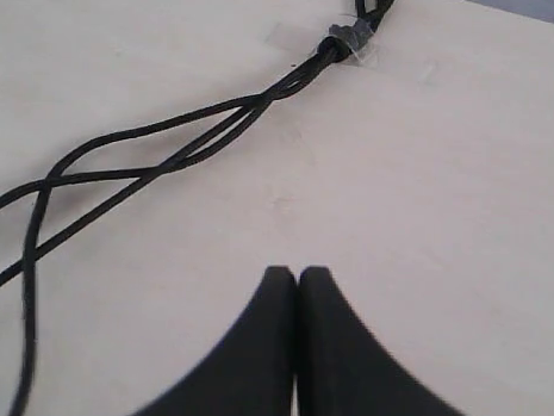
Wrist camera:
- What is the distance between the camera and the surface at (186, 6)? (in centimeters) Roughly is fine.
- 51 cm
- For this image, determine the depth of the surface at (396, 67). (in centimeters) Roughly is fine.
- 46 cm
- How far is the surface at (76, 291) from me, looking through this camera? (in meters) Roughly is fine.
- 0.35 m
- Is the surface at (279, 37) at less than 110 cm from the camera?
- yes
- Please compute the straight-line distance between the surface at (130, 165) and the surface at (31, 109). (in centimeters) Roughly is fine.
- 10 cm
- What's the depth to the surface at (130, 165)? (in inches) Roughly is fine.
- 16 in
